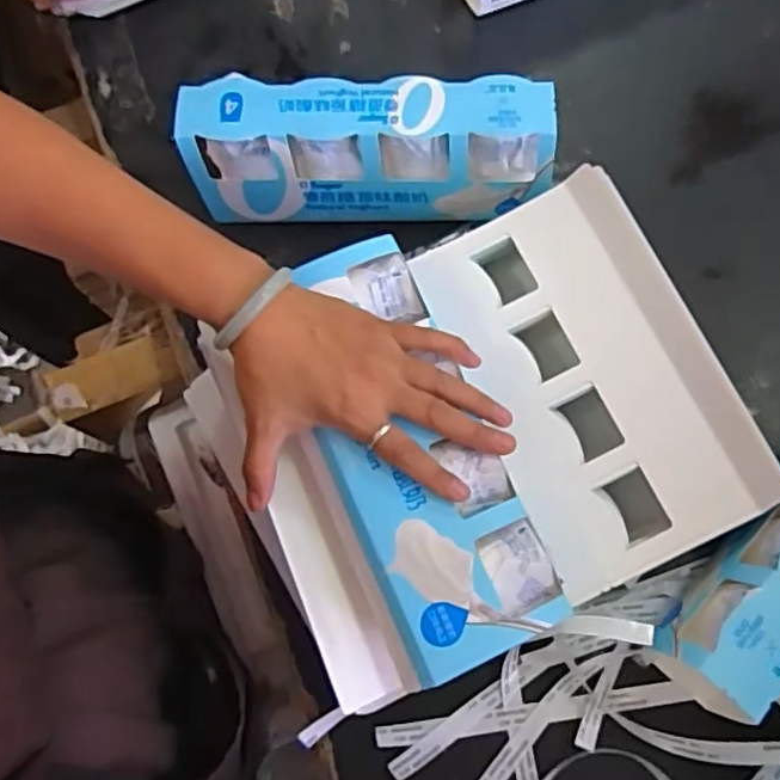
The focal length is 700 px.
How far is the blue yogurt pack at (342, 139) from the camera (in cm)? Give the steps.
Edge pixels: (175, 148), (556, 148)
True size ≈ 30.0 cm
Size in the image = 556 - 175 = 381 px
Distance = focal length * true size / size in the image = 700 * 30.0 / 381 = 55.1 cm
